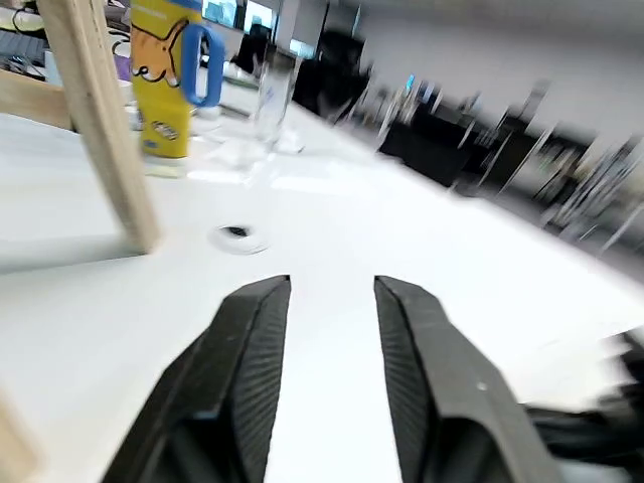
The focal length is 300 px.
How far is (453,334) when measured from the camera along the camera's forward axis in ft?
0.215

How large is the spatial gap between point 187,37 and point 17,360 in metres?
0.411

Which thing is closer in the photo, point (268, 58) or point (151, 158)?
point (151, 158)

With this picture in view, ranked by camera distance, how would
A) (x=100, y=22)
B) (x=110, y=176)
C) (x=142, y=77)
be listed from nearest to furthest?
(x=100, y=22), (x=110, y=176), (x=142, y=77)

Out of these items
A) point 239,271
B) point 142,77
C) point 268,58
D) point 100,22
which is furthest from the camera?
point 268,58

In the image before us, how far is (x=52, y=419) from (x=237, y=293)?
0.145 metres

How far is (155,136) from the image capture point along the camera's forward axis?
0.449 m

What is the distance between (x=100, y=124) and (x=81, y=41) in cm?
4.4

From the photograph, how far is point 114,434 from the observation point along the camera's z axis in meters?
0.147

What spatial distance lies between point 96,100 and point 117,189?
0.060 meters

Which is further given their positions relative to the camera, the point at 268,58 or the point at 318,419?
the point at 268,58

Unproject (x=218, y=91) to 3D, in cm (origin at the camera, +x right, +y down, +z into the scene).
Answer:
(-15.0, -23.6, 41.8)

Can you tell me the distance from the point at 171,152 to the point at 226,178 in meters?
0.096

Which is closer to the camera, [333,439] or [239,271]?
[333,439]

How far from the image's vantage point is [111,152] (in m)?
0.202

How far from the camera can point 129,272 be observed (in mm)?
245

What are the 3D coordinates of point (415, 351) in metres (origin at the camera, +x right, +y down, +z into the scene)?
(0.017, 0.018, 0.061)

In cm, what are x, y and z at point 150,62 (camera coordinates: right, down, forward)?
(-23.0, -26.0, 39.4)

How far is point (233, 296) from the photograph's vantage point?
7.6 centimetres

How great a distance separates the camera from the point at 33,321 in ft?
0.615

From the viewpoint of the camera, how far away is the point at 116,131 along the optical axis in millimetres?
200

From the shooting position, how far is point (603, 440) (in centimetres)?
18.7

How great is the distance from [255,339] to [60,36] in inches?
8.15
